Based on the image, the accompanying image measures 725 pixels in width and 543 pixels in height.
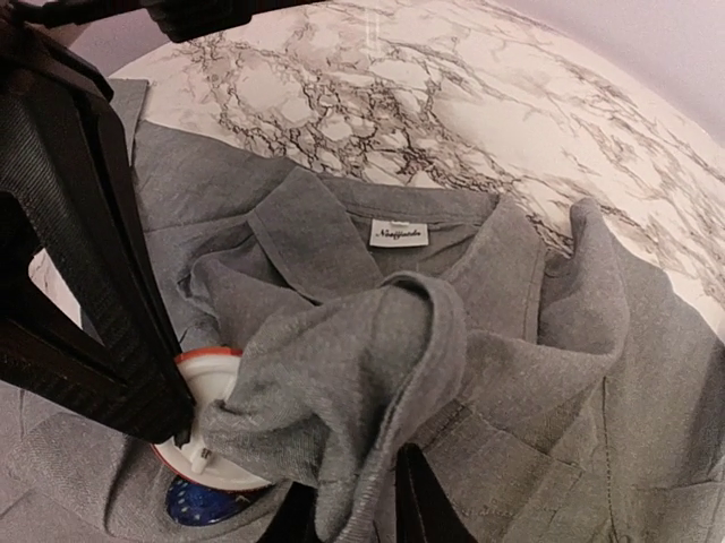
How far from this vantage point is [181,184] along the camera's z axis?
25.4 centimetres

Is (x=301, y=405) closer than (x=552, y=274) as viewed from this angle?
Yes

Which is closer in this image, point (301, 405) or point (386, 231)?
point (301, 405)

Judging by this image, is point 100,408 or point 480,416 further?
point 480,416

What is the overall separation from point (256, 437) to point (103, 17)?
103 millimetres

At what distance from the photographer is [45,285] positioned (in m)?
0.223

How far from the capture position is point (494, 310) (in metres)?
0.180

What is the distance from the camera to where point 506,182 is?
25.1 cm

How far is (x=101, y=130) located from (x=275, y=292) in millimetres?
109

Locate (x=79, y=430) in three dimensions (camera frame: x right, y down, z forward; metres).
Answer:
(-0.143, 0.084, 0.157)

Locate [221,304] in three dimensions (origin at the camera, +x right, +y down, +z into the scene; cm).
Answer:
(-5.7, 1.6, 16.2)

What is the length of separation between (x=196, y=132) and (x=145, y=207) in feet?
0.272

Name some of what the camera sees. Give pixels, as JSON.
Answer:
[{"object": "shirt", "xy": [510, 341]}]

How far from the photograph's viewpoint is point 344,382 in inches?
3.14

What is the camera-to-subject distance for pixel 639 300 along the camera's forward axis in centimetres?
20.0

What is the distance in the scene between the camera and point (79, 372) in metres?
0.071

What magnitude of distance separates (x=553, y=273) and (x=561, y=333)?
48mm

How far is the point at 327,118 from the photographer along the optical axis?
0.946 feet
